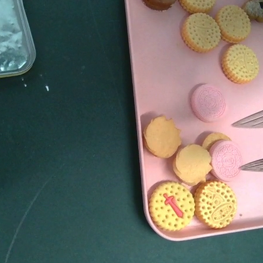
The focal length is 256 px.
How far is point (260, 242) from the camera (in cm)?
28.0
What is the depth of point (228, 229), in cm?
26.0
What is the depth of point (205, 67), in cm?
29.7
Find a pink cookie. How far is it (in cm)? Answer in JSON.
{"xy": [225, 160], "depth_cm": 27.1}
